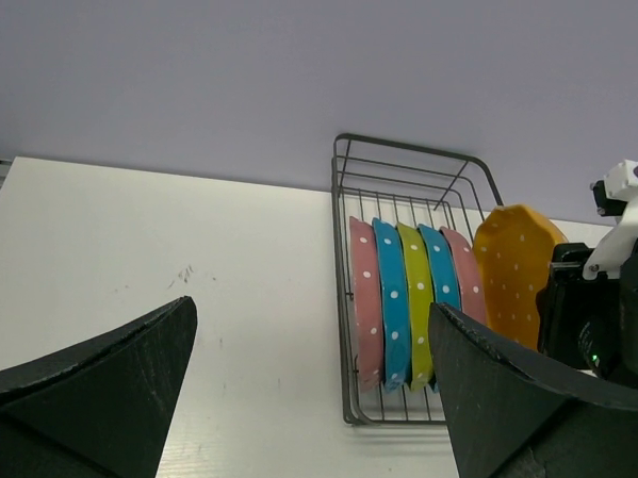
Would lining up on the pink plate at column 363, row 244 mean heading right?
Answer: Yes.
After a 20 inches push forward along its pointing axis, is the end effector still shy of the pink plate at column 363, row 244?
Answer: No.
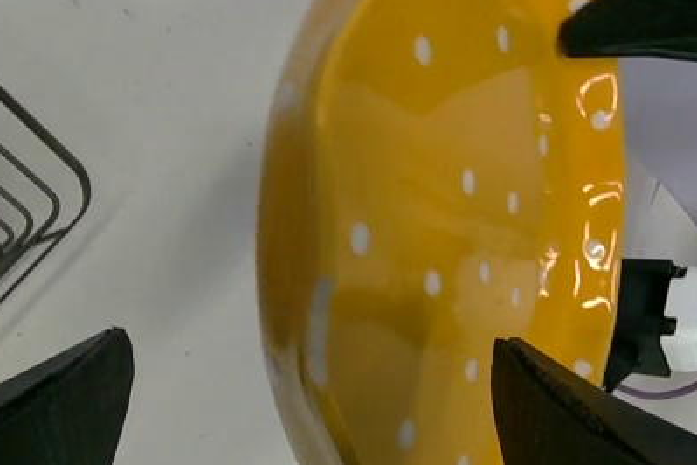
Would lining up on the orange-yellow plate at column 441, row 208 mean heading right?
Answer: Yes.
